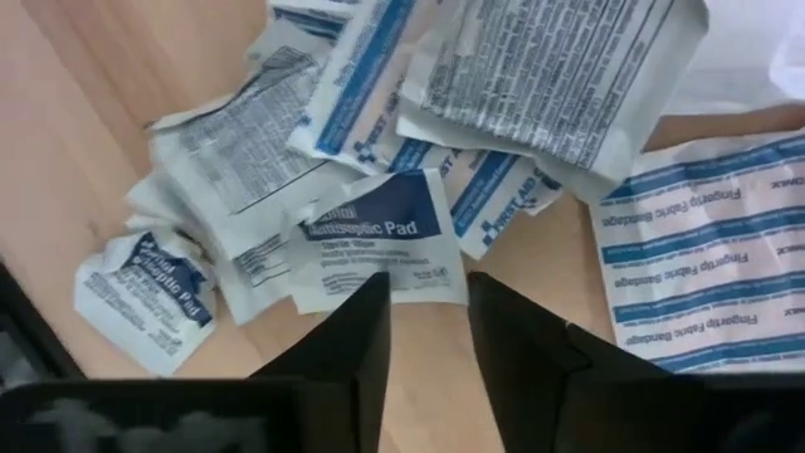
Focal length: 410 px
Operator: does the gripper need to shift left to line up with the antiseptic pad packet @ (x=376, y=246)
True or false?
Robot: True.
